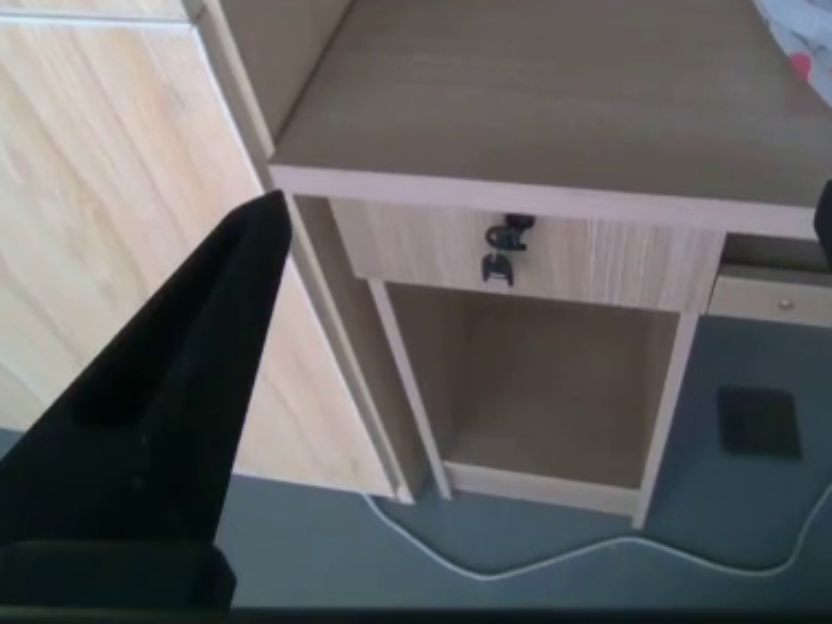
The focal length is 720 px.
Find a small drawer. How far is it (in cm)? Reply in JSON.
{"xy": [606, 262], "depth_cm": 54.0}
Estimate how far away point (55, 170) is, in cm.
54.7
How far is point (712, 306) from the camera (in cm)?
56.8
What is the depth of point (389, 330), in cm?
69.7
